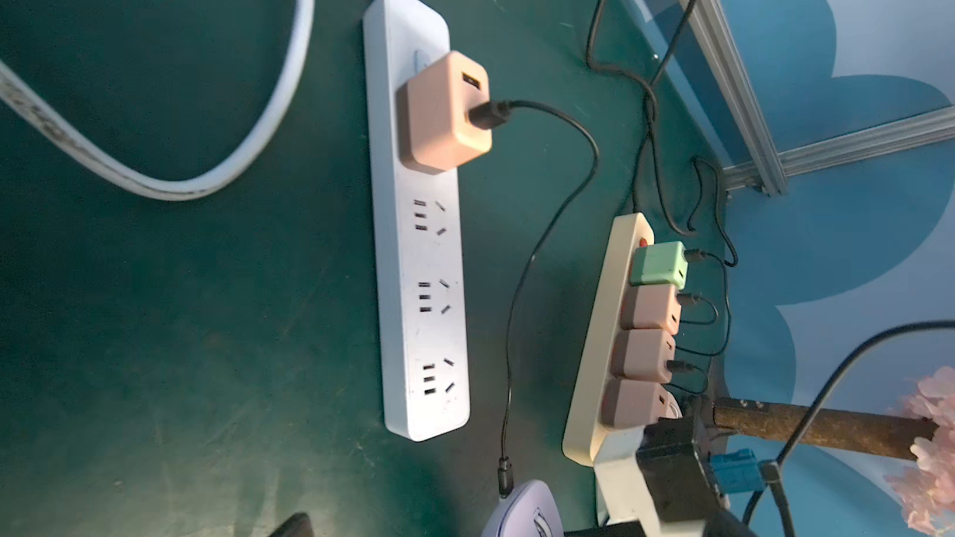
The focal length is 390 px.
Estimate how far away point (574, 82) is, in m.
0.38
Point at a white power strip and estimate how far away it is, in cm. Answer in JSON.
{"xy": [423, 345], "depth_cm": 20.9}
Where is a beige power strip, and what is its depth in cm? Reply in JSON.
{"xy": [629, 233], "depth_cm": 39.9}
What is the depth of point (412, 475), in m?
0.23
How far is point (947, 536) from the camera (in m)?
0.48
